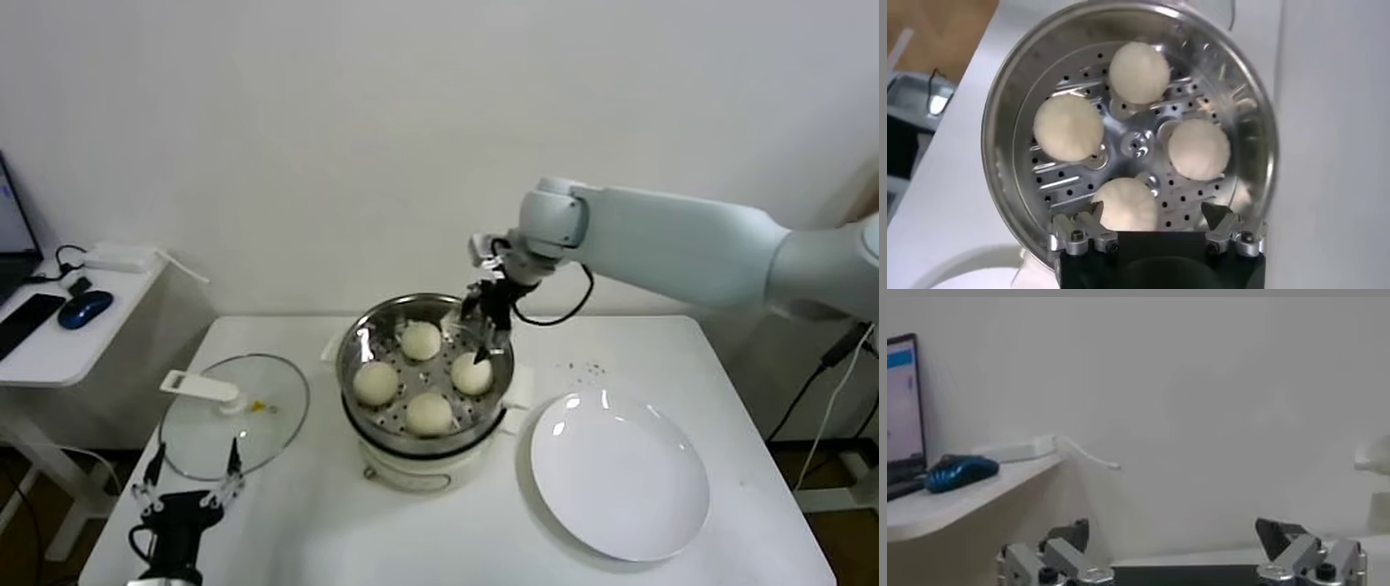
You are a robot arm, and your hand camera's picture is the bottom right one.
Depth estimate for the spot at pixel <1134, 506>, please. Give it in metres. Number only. 0.710
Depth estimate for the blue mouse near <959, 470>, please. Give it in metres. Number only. 0.517
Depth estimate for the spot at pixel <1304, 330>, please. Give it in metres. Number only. 0.604
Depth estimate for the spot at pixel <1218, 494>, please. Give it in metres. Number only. 0.675
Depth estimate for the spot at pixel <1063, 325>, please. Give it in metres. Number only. 0.684
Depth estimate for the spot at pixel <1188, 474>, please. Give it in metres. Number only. 0.680
